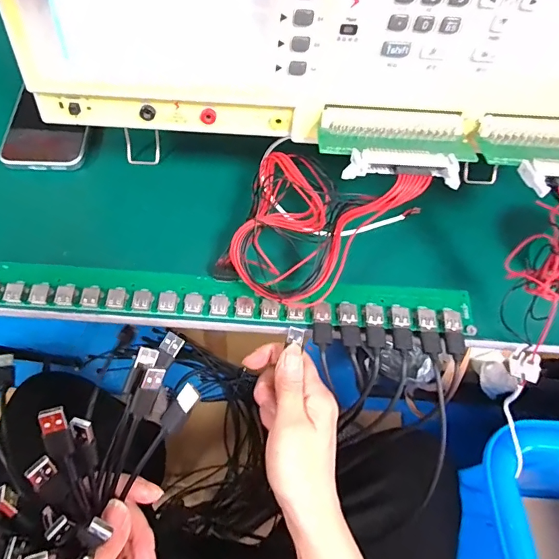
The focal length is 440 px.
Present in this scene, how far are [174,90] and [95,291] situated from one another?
0.164 meters

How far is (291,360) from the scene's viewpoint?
331 millimetres

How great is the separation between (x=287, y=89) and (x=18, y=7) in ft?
0.555

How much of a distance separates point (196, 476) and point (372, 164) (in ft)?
2.951

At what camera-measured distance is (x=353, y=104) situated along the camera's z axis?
28.8cm

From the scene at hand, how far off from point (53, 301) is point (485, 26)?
0.344 m

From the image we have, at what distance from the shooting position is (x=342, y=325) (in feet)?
1.123

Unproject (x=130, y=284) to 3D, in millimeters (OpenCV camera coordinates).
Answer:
(-121, 3, 344)

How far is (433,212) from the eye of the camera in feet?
1.326

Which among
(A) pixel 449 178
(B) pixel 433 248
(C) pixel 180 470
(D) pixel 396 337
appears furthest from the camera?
(C) pixel 180 470

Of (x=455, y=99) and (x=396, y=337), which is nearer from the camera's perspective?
(x=455, y=99)

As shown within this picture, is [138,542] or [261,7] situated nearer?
[261,7]

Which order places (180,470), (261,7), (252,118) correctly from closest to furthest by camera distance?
(261,7) → (252,118) → (180,470)

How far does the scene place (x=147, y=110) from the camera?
29.3cm

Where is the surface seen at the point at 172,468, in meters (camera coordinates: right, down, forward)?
(-0.245, 0.417, 1.002)

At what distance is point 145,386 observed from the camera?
253mm

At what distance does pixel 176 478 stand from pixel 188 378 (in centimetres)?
21.2

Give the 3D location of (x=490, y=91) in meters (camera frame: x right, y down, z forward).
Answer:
(0.134, -0.122, 0.283)

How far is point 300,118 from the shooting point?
29.7cm

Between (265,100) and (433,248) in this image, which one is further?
(433,248)

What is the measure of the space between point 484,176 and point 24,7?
1.298 ft

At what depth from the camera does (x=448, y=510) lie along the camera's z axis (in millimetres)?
527

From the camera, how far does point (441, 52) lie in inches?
10.30
